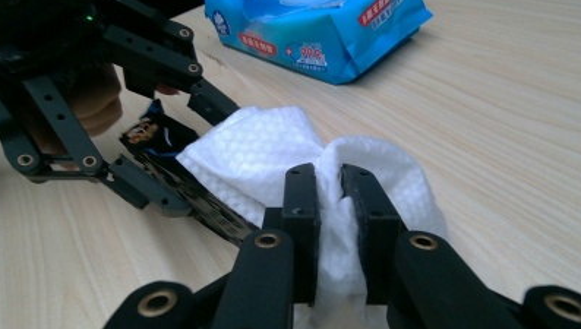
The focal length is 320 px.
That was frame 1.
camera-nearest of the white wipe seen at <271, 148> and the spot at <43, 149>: the white wipe seen at <271, 148>
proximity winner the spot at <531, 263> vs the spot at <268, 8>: the spot at <531, 263>
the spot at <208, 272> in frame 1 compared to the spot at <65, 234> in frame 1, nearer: the spot at <208, 272> in frame 1
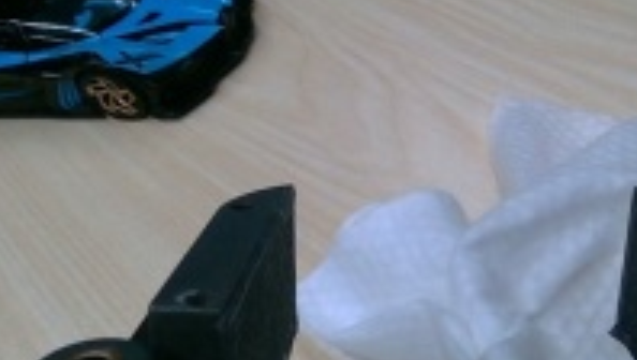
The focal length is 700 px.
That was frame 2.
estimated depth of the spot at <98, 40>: 0.229 m
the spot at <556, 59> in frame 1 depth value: 0.253 m
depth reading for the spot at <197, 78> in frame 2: 0.228 m
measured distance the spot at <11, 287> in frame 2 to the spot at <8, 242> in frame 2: 0.017 m
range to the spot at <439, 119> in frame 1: 0.229 m
